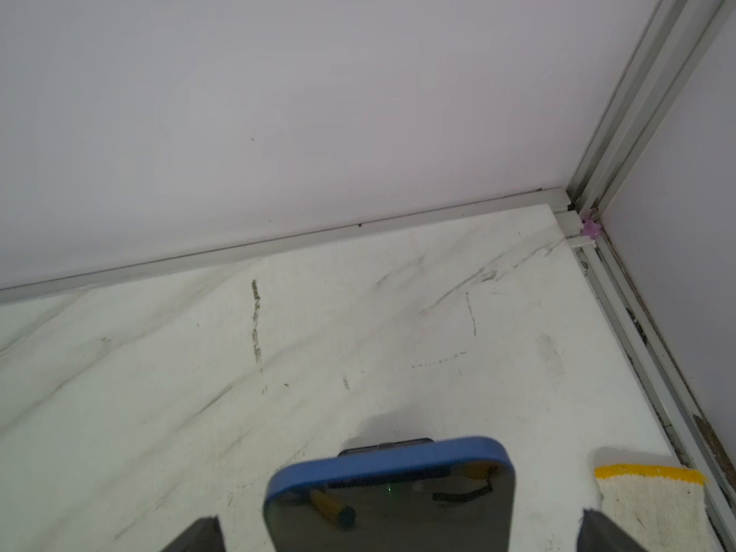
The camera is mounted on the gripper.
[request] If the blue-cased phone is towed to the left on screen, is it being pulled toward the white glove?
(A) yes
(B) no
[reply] (B)
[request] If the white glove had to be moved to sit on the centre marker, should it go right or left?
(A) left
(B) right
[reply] (A)
